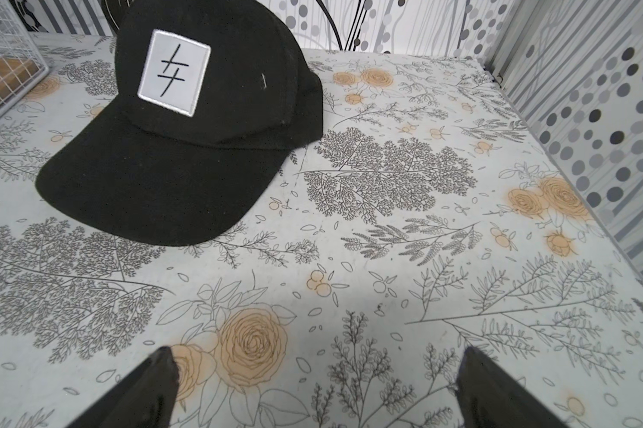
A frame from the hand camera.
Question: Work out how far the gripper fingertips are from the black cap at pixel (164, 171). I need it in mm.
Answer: The black cap lies roughly 175 millimeters from the fingertips.

